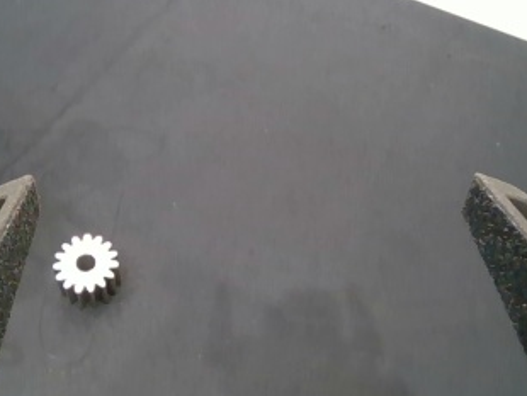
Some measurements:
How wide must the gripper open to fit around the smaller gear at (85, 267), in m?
0.048 m
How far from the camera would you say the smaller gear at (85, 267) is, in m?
0.446 m
